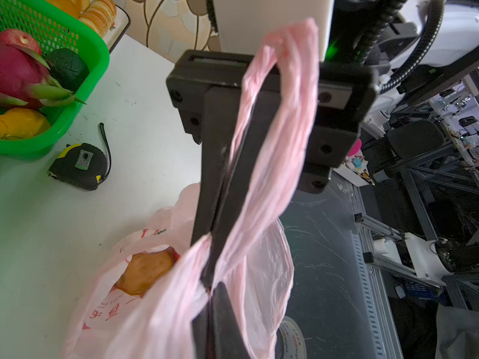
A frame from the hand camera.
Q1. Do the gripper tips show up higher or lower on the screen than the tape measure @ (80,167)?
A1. Lower.

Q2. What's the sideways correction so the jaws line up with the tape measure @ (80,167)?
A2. 20.7 centimeters to the left.

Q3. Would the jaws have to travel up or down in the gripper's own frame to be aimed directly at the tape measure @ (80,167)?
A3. Down.

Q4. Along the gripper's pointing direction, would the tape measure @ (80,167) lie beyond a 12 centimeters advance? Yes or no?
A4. Yes.

